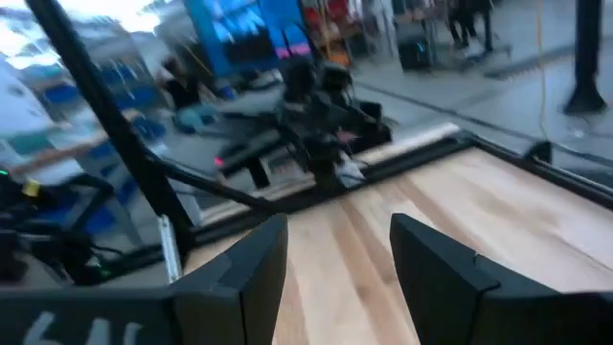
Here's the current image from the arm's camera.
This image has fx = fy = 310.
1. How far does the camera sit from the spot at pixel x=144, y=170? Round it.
Maybe 63 cm.
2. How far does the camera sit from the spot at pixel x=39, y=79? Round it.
Maybe 329 cm.
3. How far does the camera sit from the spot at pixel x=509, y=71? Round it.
Maybe 357 cm.
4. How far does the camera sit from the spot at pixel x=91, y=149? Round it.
Maybe 200 cm.
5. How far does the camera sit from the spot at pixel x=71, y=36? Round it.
Maybe 52 cm.
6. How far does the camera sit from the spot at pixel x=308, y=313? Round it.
Maybe 47 cm.
